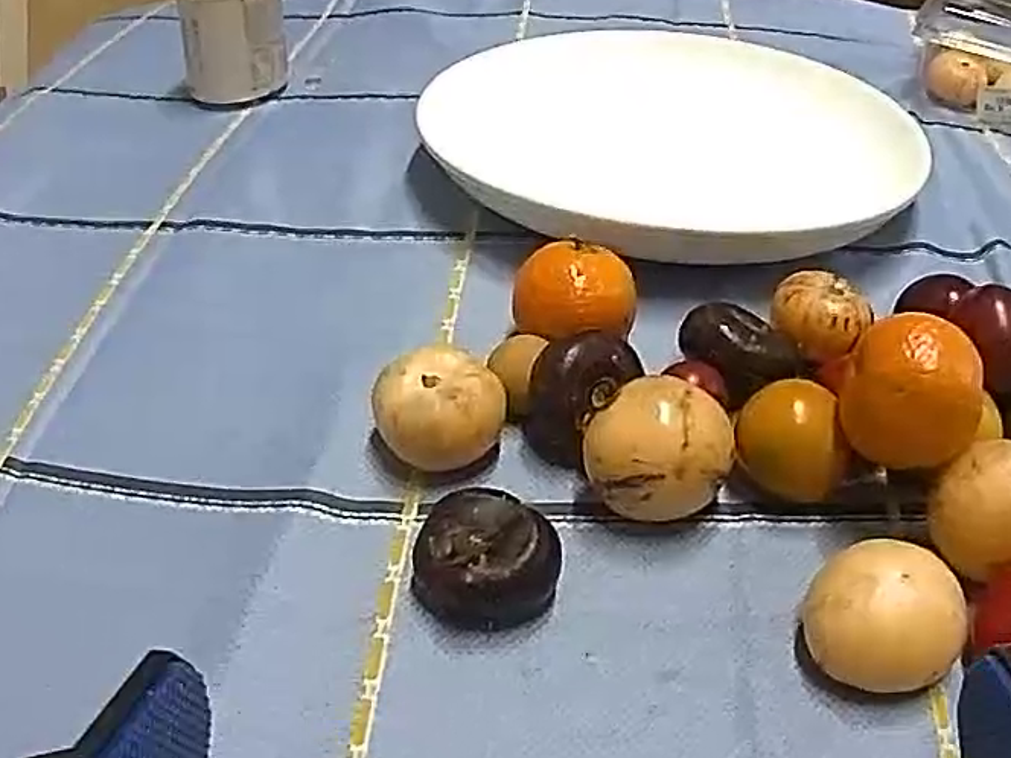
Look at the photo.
Set the gripper width for the dark purple fruit seen at (484, 554): how wide is it? I need it in cm. No need to be exact.
4
How far is it from the white plate seen at (644, 142) over to the round tan fruit seen at (882, 609)? I need it in cm. No need to be exact.
33
Compute the depth of the round tan fruit seen at (882, 609) in camera coordinates. I need it in cm. No need to be exact.
24
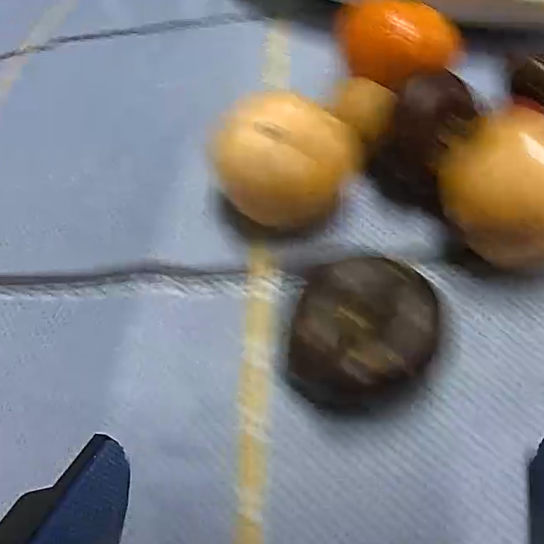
Set the gripper width for the dark fruit seen at (363, 330): how wide is it? I need it in cm. No need to be exact.
3
How far is it from the dark fruit seen at (363, 330) over to the round tan fruit seen at (281, 156)? I need it in cm. No need to be exact.
6
Compute the depth of the round tan fruit seen at (281, 156) in camera coordinates. I need it in cm. No need to be exact.
14
